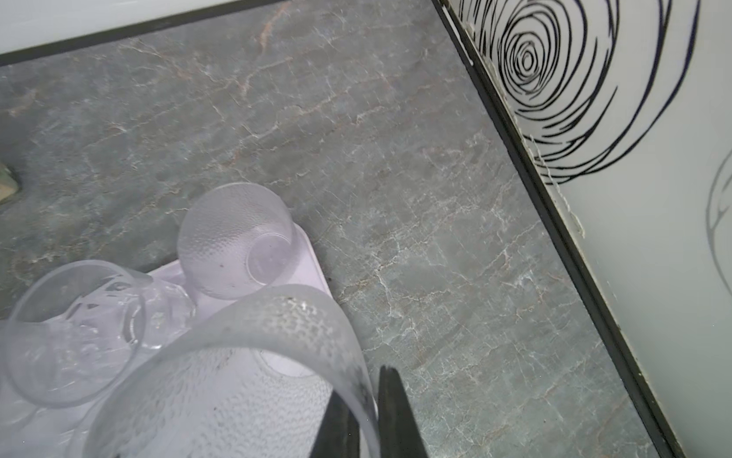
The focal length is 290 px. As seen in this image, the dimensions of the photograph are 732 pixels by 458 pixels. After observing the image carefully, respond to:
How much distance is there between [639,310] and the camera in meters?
0.323

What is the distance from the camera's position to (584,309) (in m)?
0.308

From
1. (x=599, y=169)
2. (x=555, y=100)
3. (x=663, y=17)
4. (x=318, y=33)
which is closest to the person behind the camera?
(x=663, y=17)

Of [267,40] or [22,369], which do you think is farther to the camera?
[267,40]

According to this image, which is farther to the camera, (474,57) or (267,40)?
(474,57)

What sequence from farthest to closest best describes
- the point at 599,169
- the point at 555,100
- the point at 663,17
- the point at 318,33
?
the point at 318,33, the point at 555,100, the point at 599,169, the point at 663,17

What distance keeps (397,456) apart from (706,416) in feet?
1.365

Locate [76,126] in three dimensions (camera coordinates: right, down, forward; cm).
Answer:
(-31.6, -10.5, 31.5)

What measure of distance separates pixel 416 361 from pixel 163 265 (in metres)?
0.255

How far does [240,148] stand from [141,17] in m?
0.230

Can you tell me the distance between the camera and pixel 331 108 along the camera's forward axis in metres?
0.341

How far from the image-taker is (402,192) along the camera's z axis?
0.324 meters

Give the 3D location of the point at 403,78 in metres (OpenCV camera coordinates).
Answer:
(0.047, -0.175, 0.357)

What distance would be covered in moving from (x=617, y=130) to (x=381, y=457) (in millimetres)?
353

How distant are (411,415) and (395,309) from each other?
0.735 ft

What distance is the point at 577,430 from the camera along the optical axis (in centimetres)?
28.3

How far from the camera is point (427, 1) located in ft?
1.270

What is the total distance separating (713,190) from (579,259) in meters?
0.148

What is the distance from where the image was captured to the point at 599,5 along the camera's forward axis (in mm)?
261

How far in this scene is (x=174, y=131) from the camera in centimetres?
32.2

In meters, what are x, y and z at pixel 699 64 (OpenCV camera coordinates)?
(0.248, -0.115, 0.215)

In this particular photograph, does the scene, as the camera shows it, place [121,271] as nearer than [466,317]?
Yes

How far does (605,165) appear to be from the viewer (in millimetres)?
305
